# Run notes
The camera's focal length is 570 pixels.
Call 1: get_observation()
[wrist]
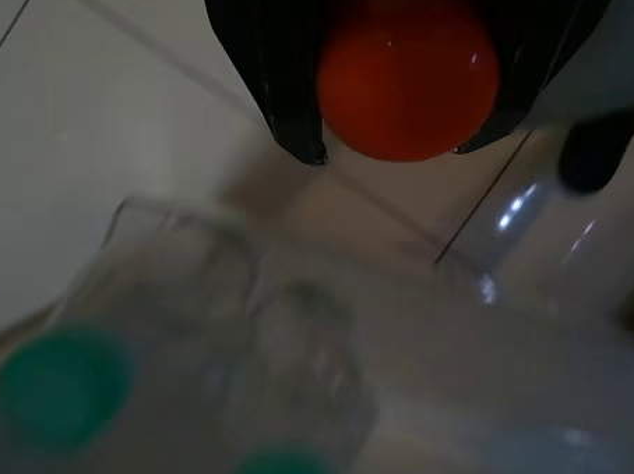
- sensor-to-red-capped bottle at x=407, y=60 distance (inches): 2.8
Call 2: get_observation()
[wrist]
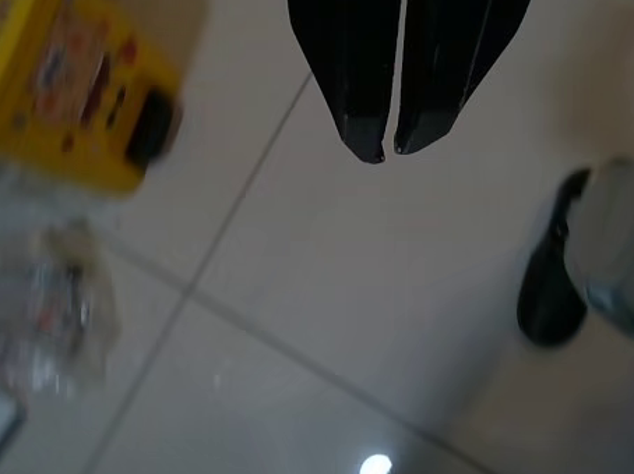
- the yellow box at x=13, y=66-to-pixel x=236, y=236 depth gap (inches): 8.6
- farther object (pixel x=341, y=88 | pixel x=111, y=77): pixel x=111, y=77
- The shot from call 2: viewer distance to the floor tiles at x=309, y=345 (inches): 25.9
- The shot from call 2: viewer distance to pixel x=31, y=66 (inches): 19.3
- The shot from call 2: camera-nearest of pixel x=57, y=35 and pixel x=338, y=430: pixel x=57, y=35
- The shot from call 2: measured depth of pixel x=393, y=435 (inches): 24.6
